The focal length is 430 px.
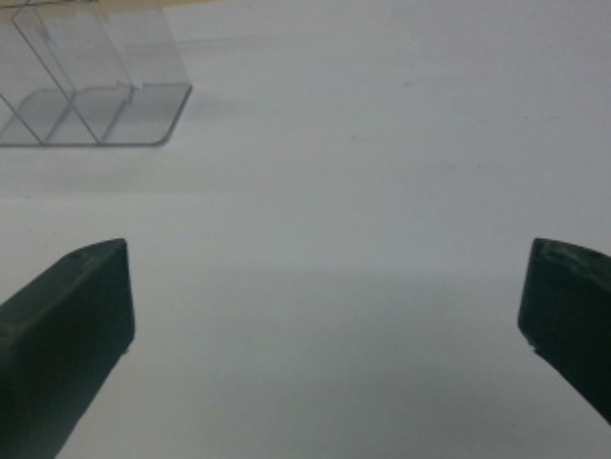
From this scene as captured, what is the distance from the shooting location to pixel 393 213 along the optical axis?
19.8cm

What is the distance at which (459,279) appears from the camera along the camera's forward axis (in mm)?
175

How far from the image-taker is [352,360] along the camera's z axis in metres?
0.162

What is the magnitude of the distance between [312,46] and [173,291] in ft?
0.619

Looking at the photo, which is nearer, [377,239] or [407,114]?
[377,239]

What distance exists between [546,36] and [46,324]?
29.3cm

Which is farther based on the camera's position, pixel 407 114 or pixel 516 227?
pixel 407 114

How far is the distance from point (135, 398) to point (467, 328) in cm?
12.9

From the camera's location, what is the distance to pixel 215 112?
262mm

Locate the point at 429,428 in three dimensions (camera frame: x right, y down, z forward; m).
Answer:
(0.041, 0.066, 0.145)

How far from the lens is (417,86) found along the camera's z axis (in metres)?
0.248

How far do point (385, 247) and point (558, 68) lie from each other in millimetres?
149

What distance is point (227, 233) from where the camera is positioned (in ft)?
0.675

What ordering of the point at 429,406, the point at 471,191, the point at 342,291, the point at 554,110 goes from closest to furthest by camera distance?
1. the point at 429,406
2. the point at 342,291
3. the point at 471,191
4. the point at 554,110

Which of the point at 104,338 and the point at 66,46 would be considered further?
the point at 66,46

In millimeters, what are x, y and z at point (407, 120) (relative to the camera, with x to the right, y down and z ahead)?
(54, -58, 233)

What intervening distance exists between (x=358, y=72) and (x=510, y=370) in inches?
7.33

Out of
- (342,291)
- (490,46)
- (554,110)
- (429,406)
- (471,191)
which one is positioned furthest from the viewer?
(490,46)

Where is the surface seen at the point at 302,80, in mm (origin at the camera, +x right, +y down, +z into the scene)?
(-2, -92, 267)

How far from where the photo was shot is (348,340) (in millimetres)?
167

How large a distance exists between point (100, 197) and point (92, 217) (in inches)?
0.54

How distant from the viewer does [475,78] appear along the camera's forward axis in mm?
244

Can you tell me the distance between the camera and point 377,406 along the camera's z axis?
0.151m
